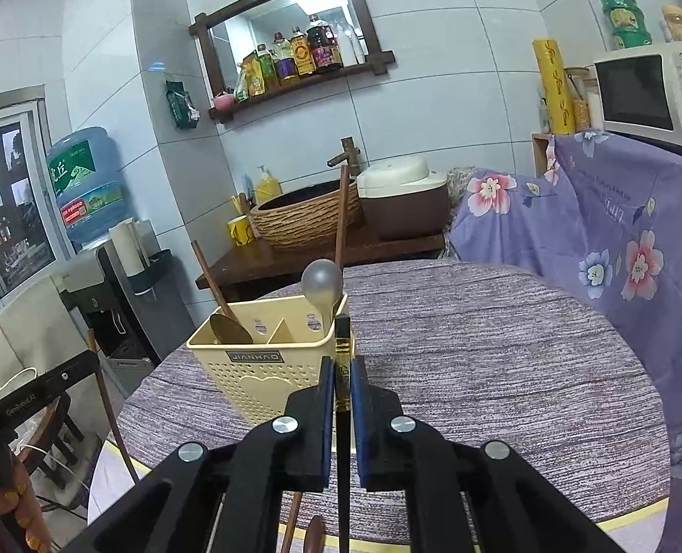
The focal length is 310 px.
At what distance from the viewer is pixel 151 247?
0.963 metres

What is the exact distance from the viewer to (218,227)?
113.0 cm

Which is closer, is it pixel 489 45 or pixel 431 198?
pixel 431 198

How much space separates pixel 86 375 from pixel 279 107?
120.6cm

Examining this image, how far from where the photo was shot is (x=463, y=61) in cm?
89.4

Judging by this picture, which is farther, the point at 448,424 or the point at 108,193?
the point at 108,193

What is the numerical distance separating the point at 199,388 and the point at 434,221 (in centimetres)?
64.8

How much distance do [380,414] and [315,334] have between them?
0.699ft

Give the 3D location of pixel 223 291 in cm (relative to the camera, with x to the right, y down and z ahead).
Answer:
(-39.7, 4.8, 98.3)

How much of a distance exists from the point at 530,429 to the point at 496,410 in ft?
0.149

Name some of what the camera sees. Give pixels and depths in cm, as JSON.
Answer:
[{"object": "silver spoon", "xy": [322, 285], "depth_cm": 25.6}, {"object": "wooden-handled brass spoon", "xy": [223, 319], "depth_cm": 29.2}, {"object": "cream perforated utensil holder", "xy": [266, 365], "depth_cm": 23.1}, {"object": "round purple-clothed table", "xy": [490, 365], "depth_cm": 32.8}]

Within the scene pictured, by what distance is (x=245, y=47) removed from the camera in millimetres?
995

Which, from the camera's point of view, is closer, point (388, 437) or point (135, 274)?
point (388, 437)

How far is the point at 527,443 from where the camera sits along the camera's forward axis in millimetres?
219

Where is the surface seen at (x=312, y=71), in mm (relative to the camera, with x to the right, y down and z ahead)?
(-105, -759, 938)

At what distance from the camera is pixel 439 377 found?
0.339m

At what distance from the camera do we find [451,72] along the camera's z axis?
92.6 centimetres

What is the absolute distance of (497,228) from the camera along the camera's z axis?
2.229 ft
